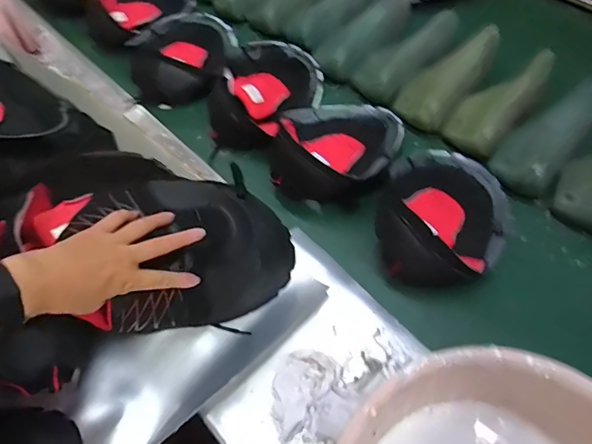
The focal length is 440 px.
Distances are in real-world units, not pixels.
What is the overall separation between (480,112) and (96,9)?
0.824m

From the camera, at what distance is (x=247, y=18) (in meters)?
0.966

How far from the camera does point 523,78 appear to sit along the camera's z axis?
28.76 inches

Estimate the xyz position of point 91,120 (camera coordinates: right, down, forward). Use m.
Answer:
(-0.329, -0.163, 0.710)

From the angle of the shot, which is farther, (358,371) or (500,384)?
(358,371)

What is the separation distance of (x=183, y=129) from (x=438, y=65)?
0.480 m

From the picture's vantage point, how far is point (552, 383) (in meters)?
0.402

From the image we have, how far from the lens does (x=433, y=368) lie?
0.419 meters

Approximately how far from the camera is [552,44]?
2.846 ft

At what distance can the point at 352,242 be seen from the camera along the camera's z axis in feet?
2.166

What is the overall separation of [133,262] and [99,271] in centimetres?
3.7

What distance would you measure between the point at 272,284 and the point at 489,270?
0.291m

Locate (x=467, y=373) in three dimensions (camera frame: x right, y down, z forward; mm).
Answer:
(168, 148, 432)

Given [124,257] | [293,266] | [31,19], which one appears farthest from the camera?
[31,19]

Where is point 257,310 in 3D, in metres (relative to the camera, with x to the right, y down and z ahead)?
(-0.051, 0.117, 0.585)

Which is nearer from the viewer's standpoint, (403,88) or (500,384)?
(500,384)

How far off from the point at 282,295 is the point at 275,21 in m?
0.593

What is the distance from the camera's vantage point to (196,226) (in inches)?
20.23

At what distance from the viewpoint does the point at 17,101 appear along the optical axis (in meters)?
0.634

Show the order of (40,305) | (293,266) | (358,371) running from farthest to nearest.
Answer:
1. (293,266)
2. (358,371)
3. (40,305)

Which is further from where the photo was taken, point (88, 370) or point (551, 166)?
point (551, 166)

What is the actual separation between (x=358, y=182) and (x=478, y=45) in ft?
1.182

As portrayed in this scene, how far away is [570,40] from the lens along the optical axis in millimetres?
856
